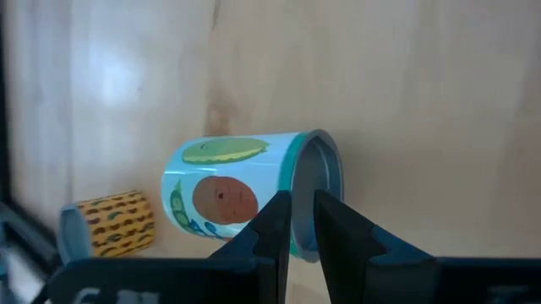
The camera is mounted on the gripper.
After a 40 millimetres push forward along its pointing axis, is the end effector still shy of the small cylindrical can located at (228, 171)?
No
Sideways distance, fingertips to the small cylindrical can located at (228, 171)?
31 millimetres left
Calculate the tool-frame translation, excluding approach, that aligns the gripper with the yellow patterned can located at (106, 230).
156 millimetres left, 87 millimetres down
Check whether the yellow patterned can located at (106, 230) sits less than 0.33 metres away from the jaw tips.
Yes
